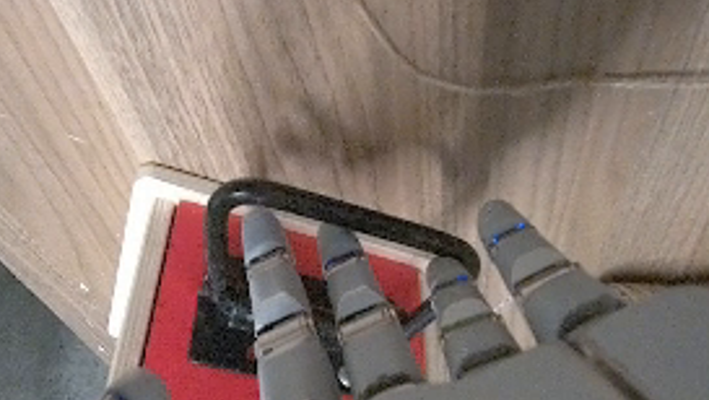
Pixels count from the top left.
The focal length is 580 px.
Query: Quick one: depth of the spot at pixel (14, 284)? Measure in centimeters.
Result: Close to 107.4 centimeters.
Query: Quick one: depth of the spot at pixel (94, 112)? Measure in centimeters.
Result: Close to 22.1 centimeters.
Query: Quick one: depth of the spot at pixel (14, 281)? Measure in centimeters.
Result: Close to 107.7 centimeters.
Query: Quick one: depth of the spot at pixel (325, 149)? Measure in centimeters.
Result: Close to 23.4 centimeters.
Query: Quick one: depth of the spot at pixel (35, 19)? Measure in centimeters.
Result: Close to 19.1 centimeters.
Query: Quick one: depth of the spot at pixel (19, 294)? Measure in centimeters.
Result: Close to 106.2 centimeters.
